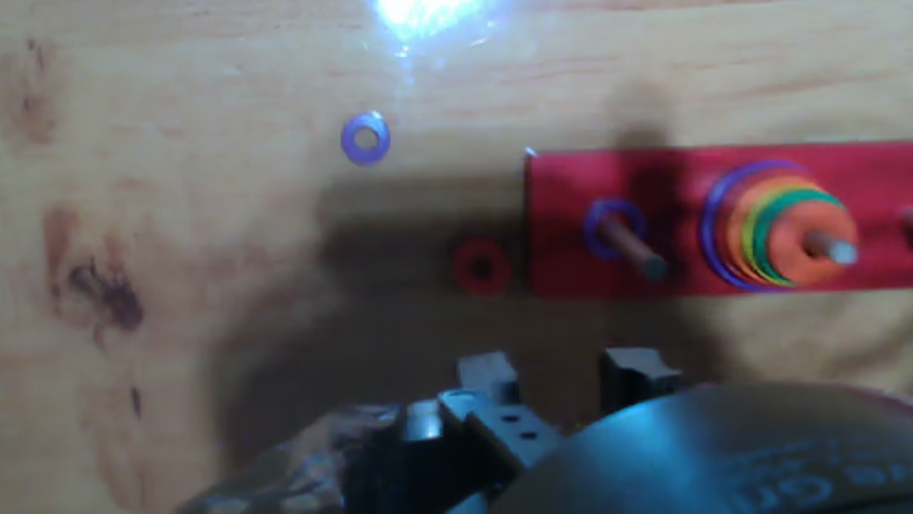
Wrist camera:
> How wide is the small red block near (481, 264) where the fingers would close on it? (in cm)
About 2.3 centimeters.
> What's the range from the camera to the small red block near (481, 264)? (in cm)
About 33.9 centimeters.
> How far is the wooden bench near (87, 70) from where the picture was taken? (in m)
About 0.324 meters.
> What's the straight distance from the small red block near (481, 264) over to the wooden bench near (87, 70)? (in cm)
About 17.3 centimeters.
